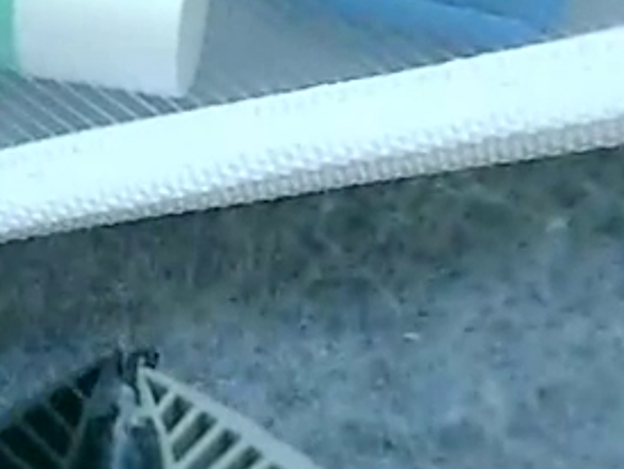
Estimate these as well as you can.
the surface at 415,351 further than 2.4 inches from cam

yes

Using depth, how far is the surface at 602,390 from the surface at 415,351?

approx. 0.9 inches

How far from the camera would you say the surface at 313,217 is?

approx. 5.6 inches

